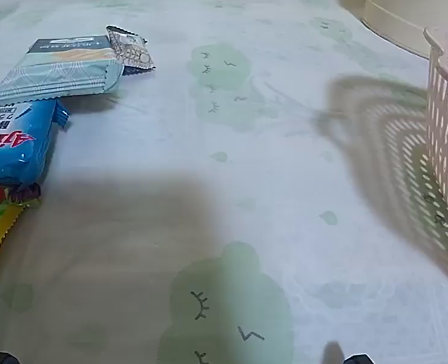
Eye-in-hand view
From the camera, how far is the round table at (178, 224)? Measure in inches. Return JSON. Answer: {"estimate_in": 5.6}
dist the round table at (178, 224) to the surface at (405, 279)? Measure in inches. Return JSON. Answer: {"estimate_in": 3.8}
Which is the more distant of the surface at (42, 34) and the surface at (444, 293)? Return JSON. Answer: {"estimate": "surface at (42, 34)"}
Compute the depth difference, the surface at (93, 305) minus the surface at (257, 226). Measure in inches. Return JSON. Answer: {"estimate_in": -1.2}
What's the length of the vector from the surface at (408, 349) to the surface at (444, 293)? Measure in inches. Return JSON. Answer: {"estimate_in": 1.4}
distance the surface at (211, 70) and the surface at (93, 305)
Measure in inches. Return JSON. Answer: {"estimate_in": 6.8}
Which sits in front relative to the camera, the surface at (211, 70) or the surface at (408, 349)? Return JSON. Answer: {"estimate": "surface at (408, 349)"}
